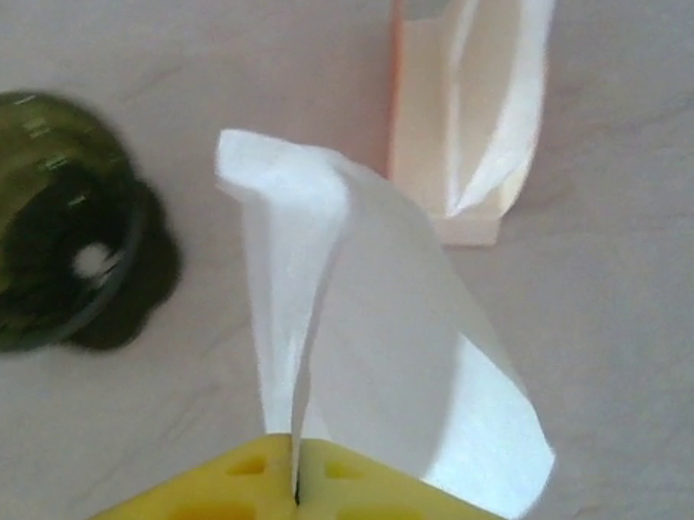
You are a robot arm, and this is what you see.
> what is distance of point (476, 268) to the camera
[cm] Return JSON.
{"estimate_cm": 30.2}
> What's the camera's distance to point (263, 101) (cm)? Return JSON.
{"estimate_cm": 31.9}
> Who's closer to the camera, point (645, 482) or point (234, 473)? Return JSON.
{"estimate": "point (234, 473)"}
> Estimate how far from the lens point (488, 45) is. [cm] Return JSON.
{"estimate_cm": 22.9}
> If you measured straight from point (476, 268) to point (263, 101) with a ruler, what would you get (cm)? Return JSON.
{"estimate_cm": 14.1}
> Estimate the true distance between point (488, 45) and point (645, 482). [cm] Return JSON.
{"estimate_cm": 20.4}
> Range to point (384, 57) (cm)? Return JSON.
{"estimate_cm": 32.5}
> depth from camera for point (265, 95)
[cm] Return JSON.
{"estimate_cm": 32.0}
